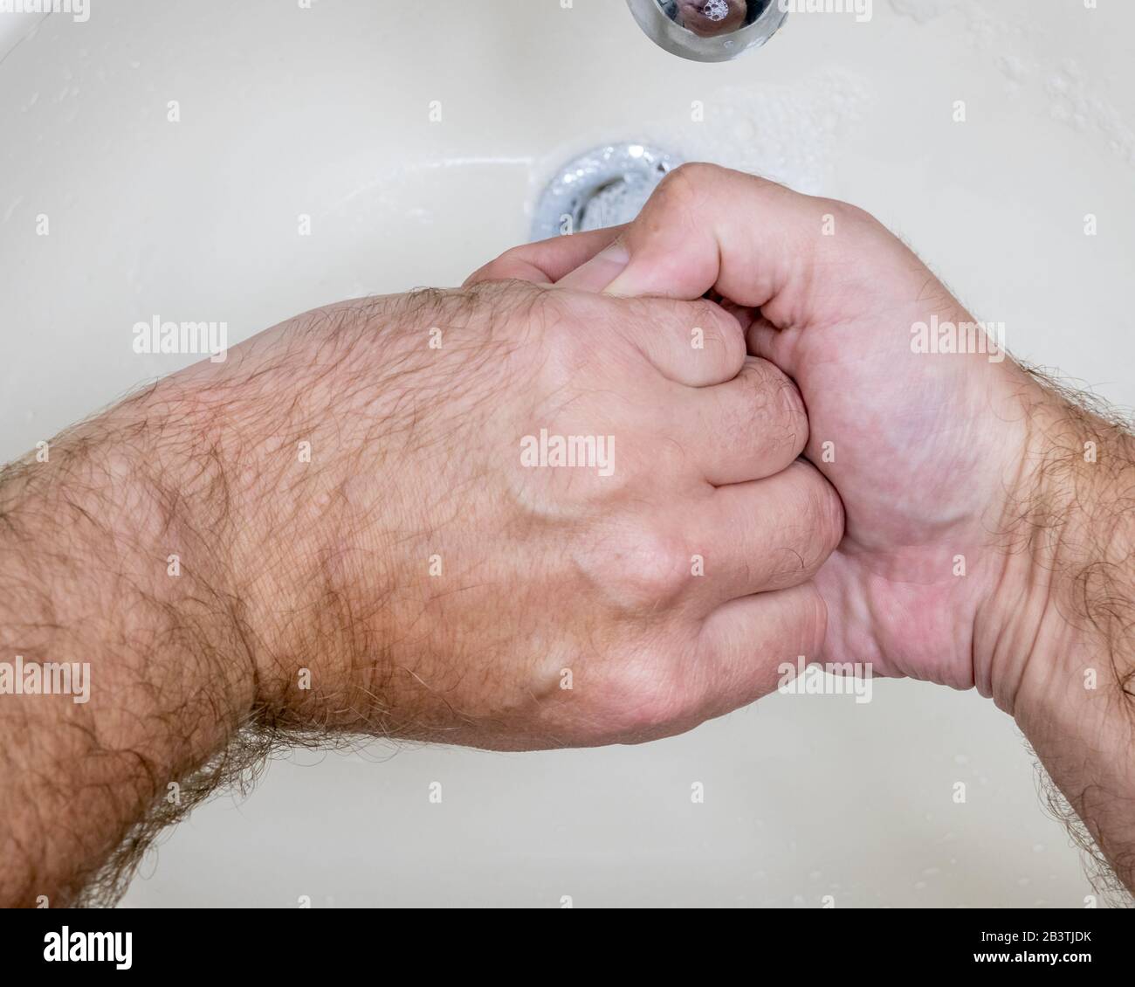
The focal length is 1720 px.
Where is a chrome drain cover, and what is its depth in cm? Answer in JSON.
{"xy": [601, 189], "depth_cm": 54.3}
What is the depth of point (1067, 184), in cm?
50.3
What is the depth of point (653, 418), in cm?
41.5
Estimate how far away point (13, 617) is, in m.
0.363
